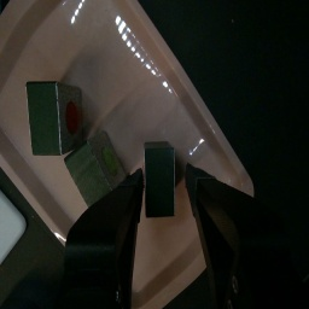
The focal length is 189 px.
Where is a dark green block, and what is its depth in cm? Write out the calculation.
Pixel: (161, 196)
Edges: (145, 179), (174, 179)
Size in pixels = 174 - 145 = 29 px
Physical size ≈ 2.0 cm
Depth = focal length * physical size / size in pixels = 189 * 2.0 / 29 = 13.0 cm
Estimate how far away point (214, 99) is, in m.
0.162
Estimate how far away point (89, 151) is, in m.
0.126
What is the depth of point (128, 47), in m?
0.155
